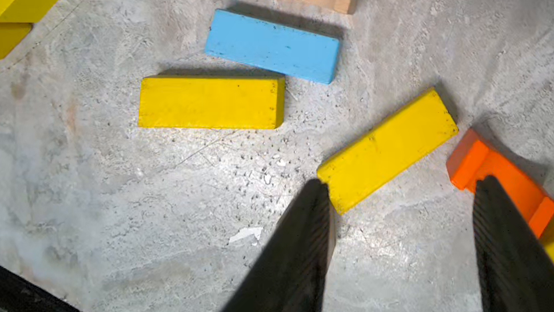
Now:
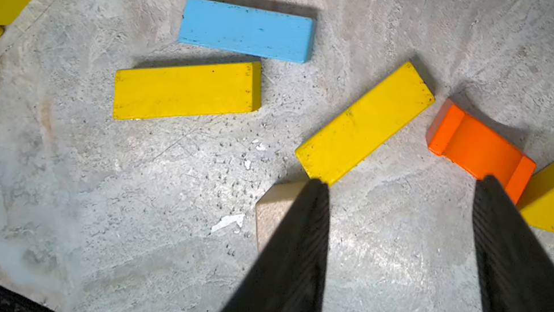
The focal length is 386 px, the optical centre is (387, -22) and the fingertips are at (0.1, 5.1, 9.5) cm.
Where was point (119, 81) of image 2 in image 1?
[145, 88]
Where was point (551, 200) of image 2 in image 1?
out of view
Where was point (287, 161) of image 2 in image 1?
[306, 178]
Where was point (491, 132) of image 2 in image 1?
[512, 165]
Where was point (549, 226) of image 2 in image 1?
out of view
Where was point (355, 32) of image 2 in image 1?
[380, 54]
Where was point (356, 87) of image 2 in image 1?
[378, 110]
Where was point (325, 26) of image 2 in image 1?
[351, 46]
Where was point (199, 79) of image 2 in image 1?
[223, 93]
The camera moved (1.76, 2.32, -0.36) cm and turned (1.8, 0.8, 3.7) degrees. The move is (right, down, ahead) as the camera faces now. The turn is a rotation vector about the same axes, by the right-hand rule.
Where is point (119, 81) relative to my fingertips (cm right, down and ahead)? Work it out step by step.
Match in image 1: (145, 88)
Lens distortion: small
With the camera's turn undone = (145, 88) rotated by (-1.8, -0.8, -3.7) degrees = (143, 118)
Shift in y = 118 - 81 = 37 px
Pixels from centre = 118 - (-22) = 140 px
Depth = (focal length * move down - pixels from centre * move ahead) / shift = (386 * 2.32 - 140 * (-0.36)) / 37 = (895.52 - (-50.4)) / 37 = 945.92 / 37 = 25.6 cm
Right of the camera ≈ -17.8 cm
Down from the camera ≈ 6.3 cm
Offset = (right, down, depth) - fingertips = (-17.8, 6.3, 25.6) - (0.1, 5.1, 9.5) = (-17.9, 1.2, 16.1) cm
Between the fingers? no
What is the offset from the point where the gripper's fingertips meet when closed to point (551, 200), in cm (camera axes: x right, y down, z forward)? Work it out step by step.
Match in image 1: out of view, so can't triangulate
Estimated depth ≈ 22.9 cm
Right of the camera ≈ 9.8 cm
Down from the camera ≈ 12.2 cm
Offset = (right, down, depth) - fingertips = (9.8, 12.2, 22.9) - (0.1, 5.1, 9.5) = (9.7, 7.1, 13.4) cm
Between the fingers? no
